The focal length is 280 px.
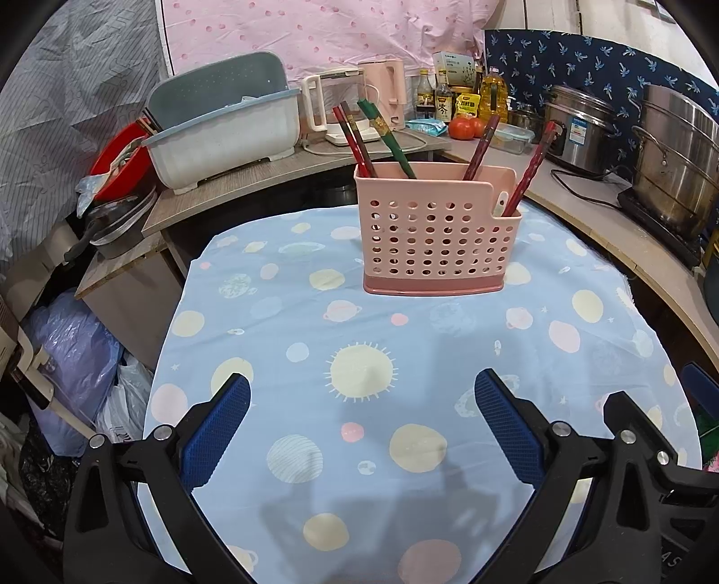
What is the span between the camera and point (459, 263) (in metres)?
0.303

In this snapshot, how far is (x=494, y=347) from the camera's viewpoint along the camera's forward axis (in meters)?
0.266

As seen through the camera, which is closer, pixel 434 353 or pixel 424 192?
pixel 424 192

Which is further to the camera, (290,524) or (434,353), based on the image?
(434,353)

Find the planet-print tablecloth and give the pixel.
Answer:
(315, 315)

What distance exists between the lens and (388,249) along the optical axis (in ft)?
0.978

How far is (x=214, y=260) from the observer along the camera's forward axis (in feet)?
1.383

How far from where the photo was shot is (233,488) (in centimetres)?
17.7

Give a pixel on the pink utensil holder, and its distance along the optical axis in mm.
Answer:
(438, 234), 276 mm

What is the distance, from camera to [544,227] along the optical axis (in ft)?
1.422

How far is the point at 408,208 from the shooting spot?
261 mm

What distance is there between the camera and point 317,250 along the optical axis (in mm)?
415

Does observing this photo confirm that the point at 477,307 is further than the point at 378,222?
Yes

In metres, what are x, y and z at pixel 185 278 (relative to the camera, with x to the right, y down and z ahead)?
(-0.455, -0.035, 0.617)

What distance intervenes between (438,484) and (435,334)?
15.7 cm

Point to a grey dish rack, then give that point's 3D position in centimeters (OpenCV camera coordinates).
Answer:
(225, 135), at (-30.8, -35.8, 50.5)

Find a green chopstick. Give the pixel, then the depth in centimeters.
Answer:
(387, 137), 21.4 centimeters

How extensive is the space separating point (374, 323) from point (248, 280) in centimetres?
19.9

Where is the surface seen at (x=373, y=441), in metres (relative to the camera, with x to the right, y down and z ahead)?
(0.011, 0.127, 0.209)

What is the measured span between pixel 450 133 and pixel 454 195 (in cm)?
69.9

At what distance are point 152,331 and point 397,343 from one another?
77.1cm
